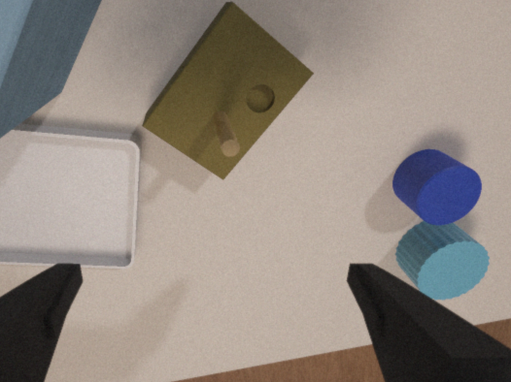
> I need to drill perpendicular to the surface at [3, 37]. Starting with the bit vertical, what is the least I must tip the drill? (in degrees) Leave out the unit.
0
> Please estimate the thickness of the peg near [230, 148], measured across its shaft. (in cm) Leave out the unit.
0.7
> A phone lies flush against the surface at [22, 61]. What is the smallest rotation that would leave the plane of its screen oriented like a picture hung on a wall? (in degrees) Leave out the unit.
0
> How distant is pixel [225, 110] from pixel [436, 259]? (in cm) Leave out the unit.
16.9
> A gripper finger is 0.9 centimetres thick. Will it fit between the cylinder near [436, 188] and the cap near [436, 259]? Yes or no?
yes
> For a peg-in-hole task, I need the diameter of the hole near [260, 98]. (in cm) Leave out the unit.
1.4
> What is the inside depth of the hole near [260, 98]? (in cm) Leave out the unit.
0.4
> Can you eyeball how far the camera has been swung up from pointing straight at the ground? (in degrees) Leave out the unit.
30
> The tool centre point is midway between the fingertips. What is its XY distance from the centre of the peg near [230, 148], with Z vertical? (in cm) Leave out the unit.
3.4
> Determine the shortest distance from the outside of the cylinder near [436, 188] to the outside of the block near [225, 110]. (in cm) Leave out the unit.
9.4
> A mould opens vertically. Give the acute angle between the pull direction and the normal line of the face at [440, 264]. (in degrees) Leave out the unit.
0
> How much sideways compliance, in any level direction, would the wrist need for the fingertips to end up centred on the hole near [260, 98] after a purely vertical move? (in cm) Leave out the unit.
5.1
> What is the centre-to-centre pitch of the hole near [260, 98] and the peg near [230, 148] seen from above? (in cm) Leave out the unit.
2.2
